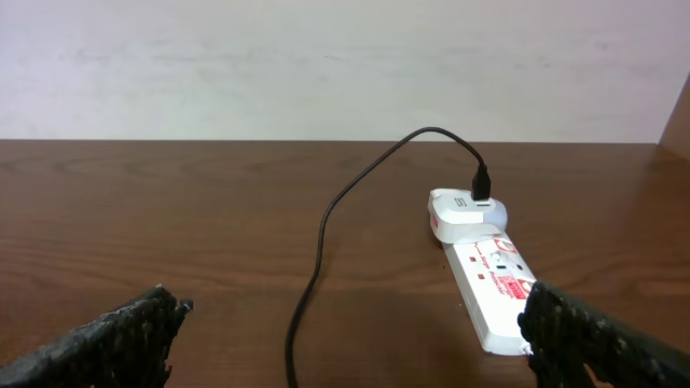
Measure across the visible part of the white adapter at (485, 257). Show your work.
True size ≈ 15.7 cm
Edges: (456, 189), (525, 352)
Apparent size = √((525 - 456)² + (352 - 189)²) = 177 px
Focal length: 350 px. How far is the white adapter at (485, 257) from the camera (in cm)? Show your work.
Distance from the camera = focal length · true size / apparent size = 350 · 15.7 / 177 = 31.0 cm
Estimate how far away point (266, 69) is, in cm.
56.4
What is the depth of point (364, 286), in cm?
32.9
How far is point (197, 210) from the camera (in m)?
0.441
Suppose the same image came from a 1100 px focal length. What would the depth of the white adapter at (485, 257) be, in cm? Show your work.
Distance from the camera = focal length · true size / apparent size = 1100 · 15.7 / 177 = 97.6 cm
